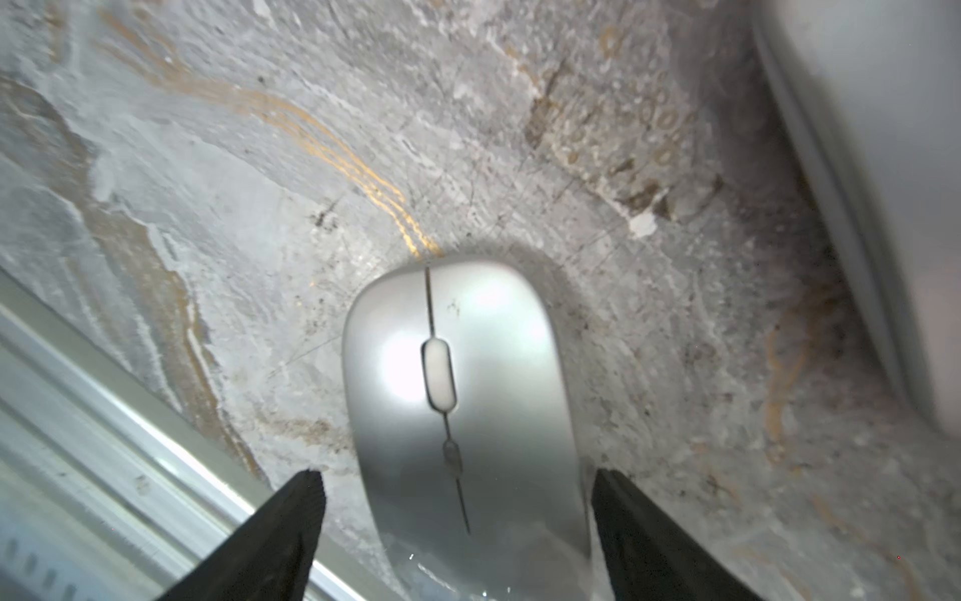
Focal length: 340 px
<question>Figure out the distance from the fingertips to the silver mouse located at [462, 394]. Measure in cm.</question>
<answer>3.1</answer>
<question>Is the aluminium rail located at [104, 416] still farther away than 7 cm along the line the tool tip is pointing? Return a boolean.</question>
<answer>false</answer>
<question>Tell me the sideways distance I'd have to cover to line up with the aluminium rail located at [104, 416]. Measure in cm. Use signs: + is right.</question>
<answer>-14.2</answer>
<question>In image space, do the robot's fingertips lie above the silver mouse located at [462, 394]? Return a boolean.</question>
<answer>false</answer>
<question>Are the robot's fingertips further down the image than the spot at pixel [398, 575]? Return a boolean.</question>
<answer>false</answer>
